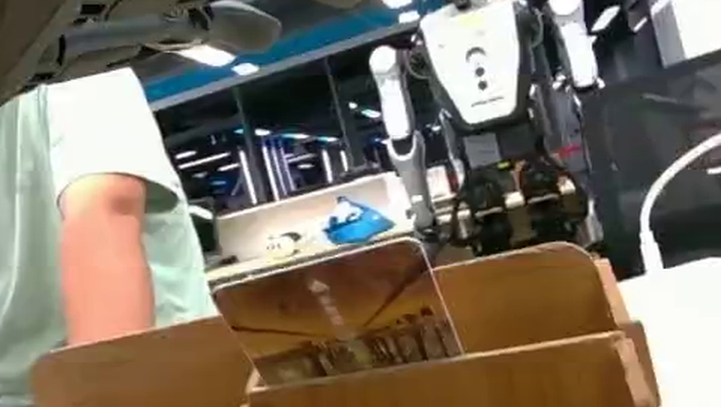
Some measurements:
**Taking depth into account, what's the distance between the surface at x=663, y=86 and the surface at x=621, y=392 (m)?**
The estimated distance from the surface at x=621, y=392 to the surface at x=663, y=86 is 1.43 meters.

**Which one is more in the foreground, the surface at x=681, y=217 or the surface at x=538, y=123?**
In the depth comparison of the surface at x=681, y=217 and the surface at x=538, y=123, the closer one is the surface at x=681, y=217.

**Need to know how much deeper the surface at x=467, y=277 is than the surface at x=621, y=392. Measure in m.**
The surface at x=467, y=277 is farther from the camera than the surface at x=621, y=392 by 0.03 meters.

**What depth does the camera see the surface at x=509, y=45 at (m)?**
The camera depth at the surface at x=509, y=45 is 2.18 meters.

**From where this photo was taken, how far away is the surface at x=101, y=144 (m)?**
The distance from the camera to the surface at x=101, y=144 is 0.74 meters.

